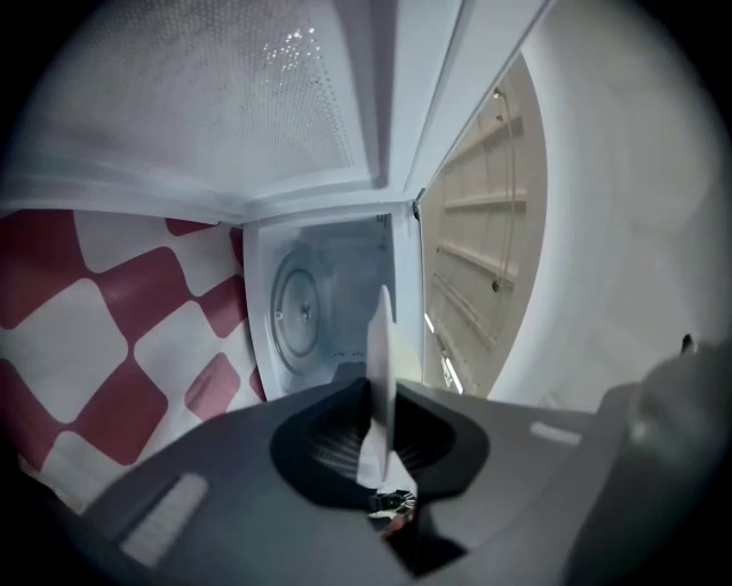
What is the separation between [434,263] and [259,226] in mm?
5863

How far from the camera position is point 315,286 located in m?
0.401

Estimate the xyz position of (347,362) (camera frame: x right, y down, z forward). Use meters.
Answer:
(-0.055, 0.182, 0.429)

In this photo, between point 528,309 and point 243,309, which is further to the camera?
point 528,309

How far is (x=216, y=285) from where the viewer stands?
17.3 cm

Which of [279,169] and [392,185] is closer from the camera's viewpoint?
[279,169]

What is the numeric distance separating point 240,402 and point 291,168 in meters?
0.278

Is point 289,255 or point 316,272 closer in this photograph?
point 289,255

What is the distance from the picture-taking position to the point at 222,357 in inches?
6.63

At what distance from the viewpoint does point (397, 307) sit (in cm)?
21.0

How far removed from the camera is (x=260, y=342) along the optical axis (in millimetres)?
214

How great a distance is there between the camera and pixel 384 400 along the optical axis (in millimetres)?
86

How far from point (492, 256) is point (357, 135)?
13.580 ft

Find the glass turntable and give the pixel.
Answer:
[301, 316]

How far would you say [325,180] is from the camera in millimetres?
135

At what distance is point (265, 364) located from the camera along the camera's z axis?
215 millimetres

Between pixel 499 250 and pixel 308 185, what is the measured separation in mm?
3963

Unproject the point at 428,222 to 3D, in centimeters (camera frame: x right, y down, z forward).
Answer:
(181.8, -212.3, 485.7)
